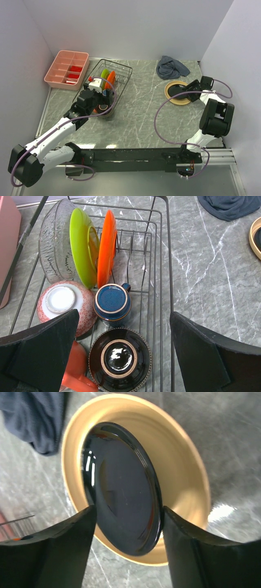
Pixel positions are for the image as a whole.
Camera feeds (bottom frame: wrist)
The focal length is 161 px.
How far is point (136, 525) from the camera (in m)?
0.16
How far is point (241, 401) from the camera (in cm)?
11.7
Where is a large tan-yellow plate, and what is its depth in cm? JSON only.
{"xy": [179, 473], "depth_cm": 15.9}
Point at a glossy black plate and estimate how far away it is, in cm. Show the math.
Position in the image: (118, 494)
Edge pixels: (103, 423), (143, 555)
Apparent size = sqrt((143 - 103)^2 + (555 - 423)^2) = 138 px
Actual size: about 13.4 cm
Depth = focal length * actual size / apparent size = 161 * 13.4 / 138 = 15.6 cm
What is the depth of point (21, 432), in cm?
24.8
